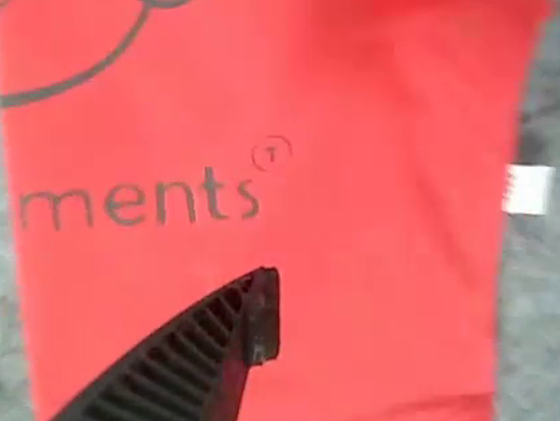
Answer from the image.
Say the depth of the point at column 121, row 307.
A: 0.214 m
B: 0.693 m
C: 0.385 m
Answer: A
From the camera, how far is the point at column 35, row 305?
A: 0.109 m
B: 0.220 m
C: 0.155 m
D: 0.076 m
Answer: B
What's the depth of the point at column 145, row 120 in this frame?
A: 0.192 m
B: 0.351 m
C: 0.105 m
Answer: A
